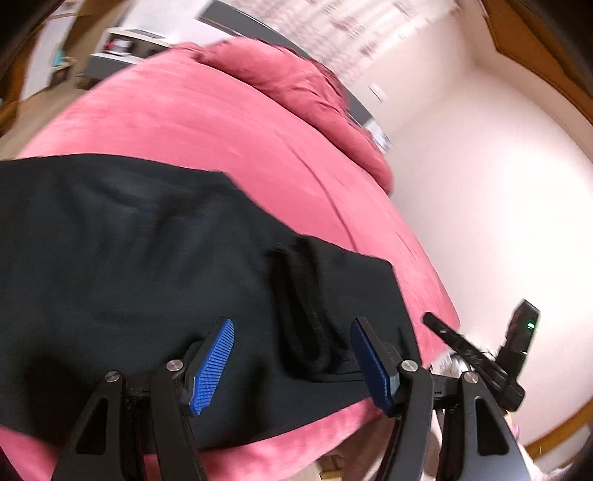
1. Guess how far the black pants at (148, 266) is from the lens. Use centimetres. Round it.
The camera is separated from the black pants at (148, 266) by 14 centimetres.
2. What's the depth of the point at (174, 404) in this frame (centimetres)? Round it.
The distance from the camera to the point at (174, 404) is 5 centimetres.
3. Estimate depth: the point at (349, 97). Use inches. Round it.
Along the camera's viewing axis, the point at (349, 97) is 67 inches out.
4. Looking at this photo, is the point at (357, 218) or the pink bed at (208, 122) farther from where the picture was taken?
Of the point at (357, 218) and the pink bed at (208, 122), the more distant from the viewpoint is the point at (357, 218).
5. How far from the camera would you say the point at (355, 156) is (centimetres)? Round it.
From the viewpoint of this photo, the point at (355, 156) is 132 centimetres away.
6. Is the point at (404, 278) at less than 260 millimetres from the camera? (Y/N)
N
